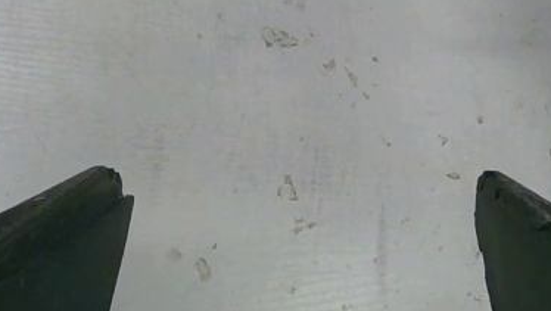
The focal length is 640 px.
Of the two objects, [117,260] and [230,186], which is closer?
[117,260]

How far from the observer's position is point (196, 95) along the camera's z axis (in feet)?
1.020

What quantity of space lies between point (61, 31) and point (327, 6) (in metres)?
0.144

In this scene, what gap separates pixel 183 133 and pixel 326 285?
11.5 cm

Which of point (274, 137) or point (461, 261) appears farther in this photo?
point (461, 261)

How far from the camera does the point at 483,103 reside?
0.413 metres

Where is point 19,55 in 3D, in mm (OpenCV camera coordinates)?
(-106, -42, 271)

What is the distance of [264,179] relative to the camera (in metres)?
0.329

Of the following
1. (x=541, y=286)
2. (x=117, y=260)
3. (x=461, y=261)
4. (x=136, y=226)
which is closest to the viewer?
(x=541, y=286)

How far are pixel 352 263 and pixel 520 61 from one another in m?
0.195

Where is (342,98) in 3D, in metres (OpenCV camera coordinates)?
(0.038, -0.032, 0.355)

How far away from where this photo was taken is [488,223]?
135mm

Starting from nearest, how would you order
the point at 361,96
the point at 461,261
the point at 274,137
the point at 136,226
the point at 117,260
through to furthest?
the point at 117,260 → the point at 136,226 → the point at 274,137 → the point at 361,96 → the point at 461,261

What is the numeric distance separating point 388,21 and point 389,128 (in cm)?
6.4

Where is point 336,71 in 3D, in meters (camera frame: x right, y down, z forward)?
(0.034, -0.047, 0.353)

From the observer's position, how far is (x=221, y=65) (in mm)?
318

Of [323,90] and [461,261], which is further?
[461,261]

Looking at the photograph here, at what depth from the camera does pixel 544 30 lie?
0.448m

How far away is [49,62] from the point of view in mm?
276

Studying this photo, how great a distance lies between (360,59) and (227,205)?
11.6 centimetres

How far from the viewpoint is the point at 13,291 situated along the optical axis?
0.324 ft

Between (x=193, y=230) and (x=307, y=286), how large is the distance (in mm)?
72

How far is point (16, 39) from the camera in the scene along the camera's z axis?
27.0 cm
